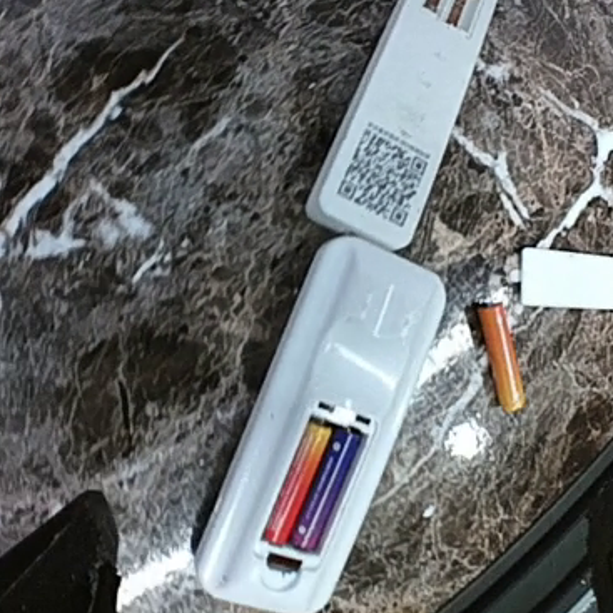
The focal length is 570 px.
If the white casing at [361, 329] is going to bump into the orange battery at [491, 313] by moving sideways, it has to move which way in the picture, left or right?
right
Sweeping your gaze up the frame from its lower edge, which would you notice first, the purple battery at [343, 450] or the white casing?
the purple battery
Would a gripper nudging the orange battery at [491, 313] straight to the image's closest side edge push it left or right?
right
